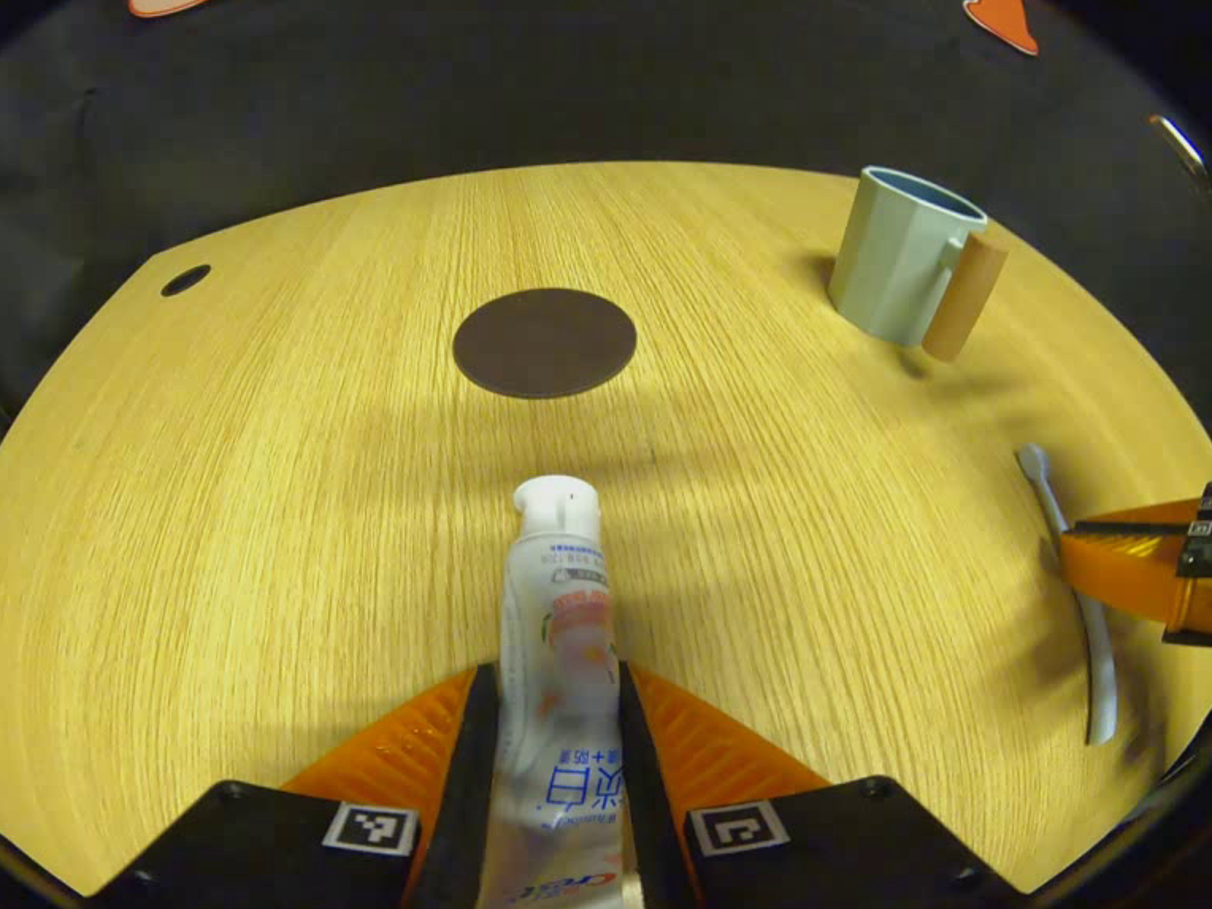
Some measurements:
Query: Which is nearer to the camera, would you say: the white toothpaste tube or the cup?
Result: The white toothpaste tube is closer to the camera.
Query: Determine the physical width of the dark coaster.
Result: Best guess: 88 millimetres.
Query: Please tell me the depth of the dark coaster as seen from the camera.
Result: 237 millimetres from the camera.
